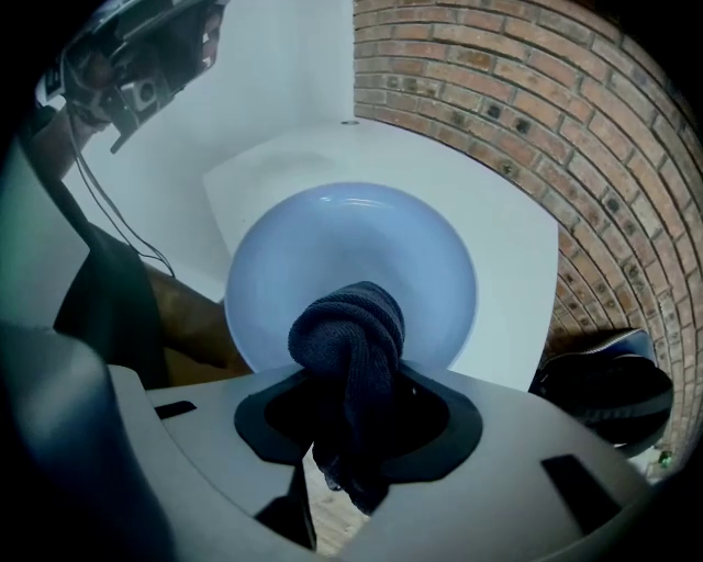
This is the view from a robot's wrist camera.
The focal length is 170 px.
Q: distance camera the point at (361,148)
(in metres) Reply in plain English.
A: From the lens, the point at (361,148) is about 0.333 metres away.
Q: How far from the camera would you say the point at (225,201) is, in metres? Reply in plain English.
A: The depth of the point at (225,201) is 0.253 metres.
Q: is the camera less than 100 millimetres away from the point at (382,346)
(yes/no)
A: yes
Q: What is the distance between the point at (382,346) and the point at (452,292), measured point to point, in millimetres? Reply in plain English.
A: The distance of the point at (382,346) from the point at (452,292) is about 114 millimetres.
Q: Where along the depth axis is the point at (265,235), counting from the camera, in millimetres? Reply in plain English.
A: Seen from the camera, the point at (265,235) lies at a depth of 177 millimetres.
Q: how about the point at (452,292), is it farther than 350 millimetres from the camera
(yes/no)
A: no
